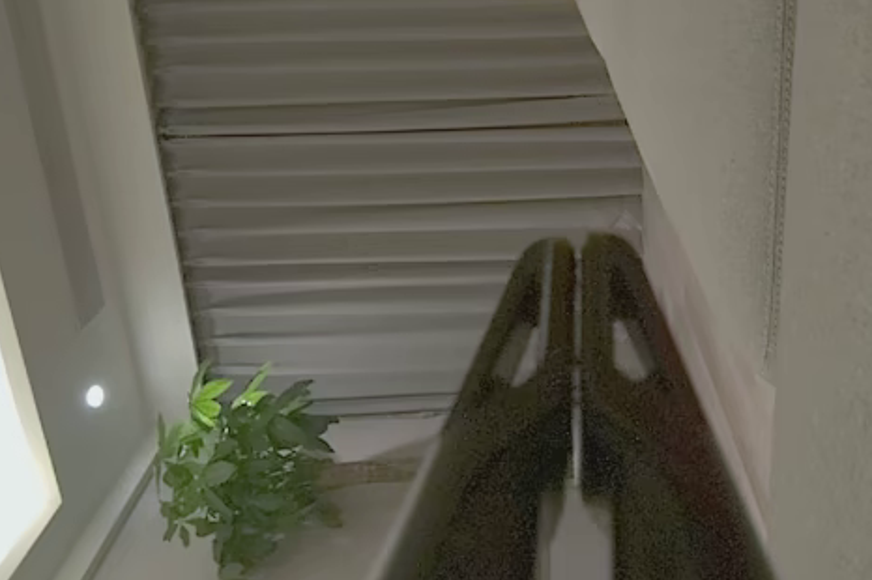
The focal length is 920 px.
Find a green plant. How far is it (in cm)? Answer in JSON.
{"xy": [246, 453], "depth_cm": 337.8}
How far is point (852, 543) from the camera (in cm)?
31.6
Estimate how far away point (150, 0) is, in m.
3.671
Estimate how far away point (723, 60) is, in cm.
63.4
